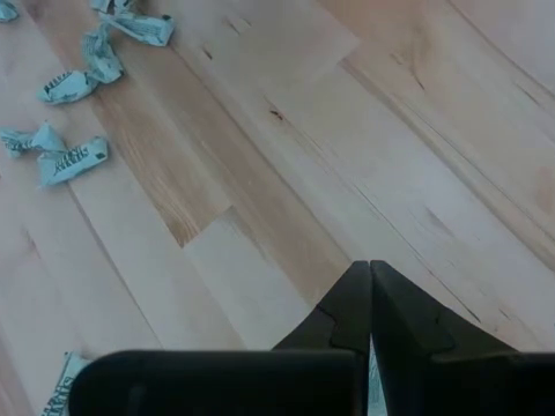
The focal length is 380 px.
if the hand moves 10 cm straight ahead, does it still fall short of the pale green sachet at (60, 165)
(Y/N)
Y

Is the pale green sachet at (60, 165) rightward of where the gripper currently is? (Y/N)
N

